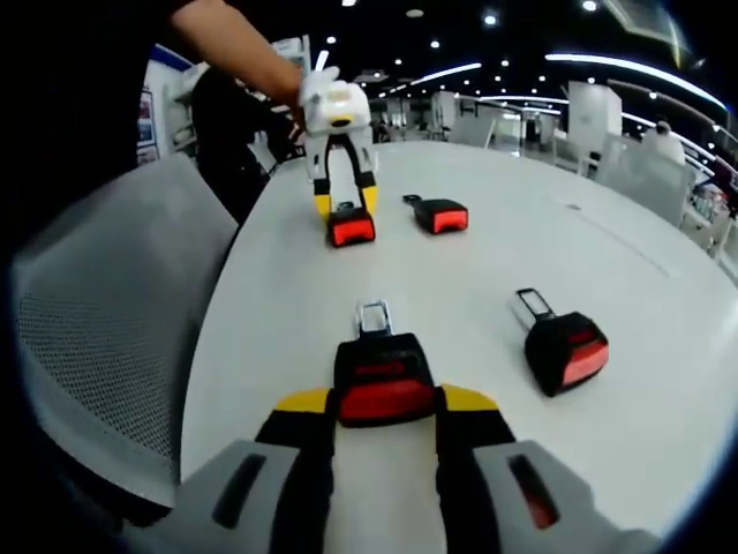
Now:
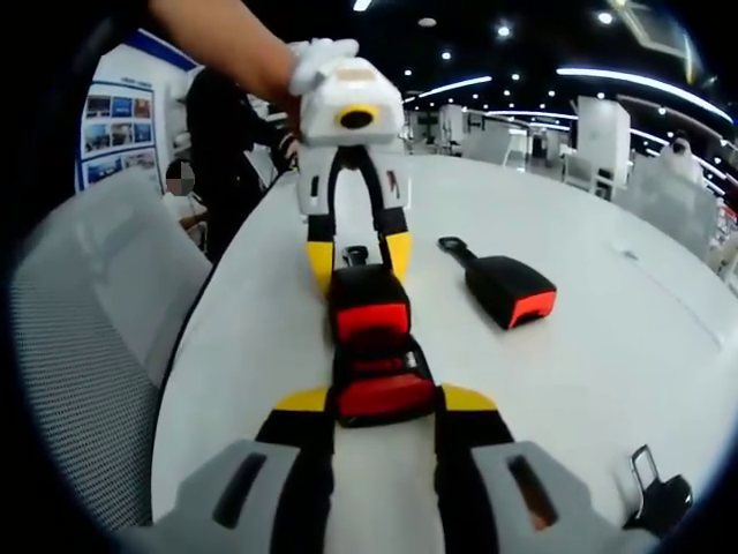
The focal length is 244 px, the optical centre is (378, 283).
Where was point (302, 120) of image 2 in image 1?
[307, 123]
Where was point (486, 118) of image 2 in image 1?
[478, 103]
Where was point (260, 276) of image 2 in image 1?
[278, 224]
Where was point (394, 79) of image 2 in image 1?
[385, 68]
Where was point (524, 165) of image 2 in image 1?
[518, 149]
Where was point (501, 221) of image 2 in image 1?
[458, 185]
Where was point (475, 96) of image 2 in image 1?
[467, 82]
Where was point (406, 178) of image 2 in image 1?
[374, 152]
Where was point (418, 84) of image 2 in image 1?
[409, 72]
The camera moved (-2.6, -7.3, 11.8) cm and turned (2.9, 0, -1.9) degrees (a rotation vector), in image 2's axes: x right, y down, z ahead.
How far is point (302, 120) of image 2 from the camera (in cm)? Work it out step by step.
In image 1: (307, 123)
Lens distortion: too large to triangulate
Depth by eye ≈ 13.6 cm
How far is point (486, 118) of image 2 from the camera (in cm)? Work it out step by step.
In image 1: (478, 103)
Lens distortion: too large to triangulate
Depth by eye ≈ 447.3 cm
